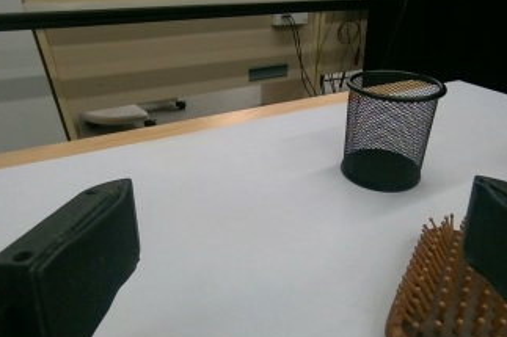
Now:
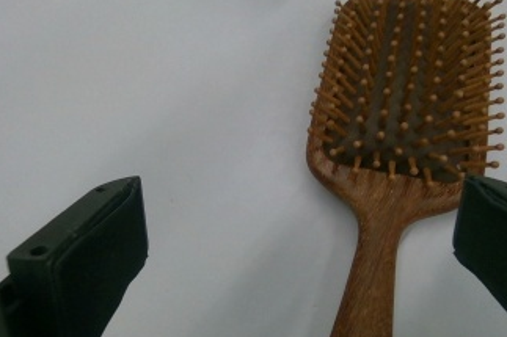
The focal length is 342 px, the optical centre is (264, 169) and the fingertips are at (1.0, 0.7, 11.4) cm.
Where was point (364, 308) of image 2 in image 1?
out of view
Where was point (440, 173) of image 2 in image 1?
out of view
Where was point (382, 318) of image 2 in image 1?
out of view
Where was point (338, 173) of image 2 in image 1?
out of view
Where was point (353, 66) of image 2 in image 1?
[438, 264]
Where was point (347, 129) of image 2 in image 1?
[428, 313]
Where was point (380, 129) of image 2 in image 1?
[459, 318]
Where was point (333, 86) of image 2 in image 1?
[419, 275]
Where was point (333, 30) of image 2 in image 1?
[420, 241]
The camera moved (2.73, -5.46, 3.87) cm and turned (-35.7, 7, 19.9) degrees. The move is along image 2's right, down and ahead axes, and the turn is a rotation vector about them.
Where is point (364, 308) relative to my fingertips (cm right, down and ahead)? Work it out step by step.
In image 1: out of view, so can't triangulate
Depth by eye: about 13.6 cm
Right of the camera = (x - centre x) * depth / focal length = (364 - 264) * 13.6 / 342 = 4.0 cm
Down from the camera = (y - centre y) * depth / focal length = (308 - 169) * 13.6 / 342 = 5.5 cm
From the fingertips = (right, down, depth) - fingertips = (4.0, 5.5, 13.6) - (1.0, 0.7, 11.4) = (3.0, 4.8, 2.2) cm
Would the fingertips close on that exact spot? no
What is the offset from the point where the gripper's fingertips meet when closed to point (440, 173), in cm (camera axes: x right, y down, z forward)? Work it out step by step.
In image 1: out of view, so can't triangulate
Depth by eye: about 15.2 cm
Right of the camera = (x - centre x) * depth / focal length = (440 - 264) * 15.2 / 342 = 7.8 cm
Down from the camera = (y - centre y) * depth / focal length = (173 - 169) * 15.2 / 342 = 0.2 cm
From the fingertips = (right, down, depth) - fingertips = (7.8, 0.2, 15.2) - (1.0, 0.7, 11.4) = (6.8, -0.5, 3.8) cm
Would the fingertips close on that exact spot? no
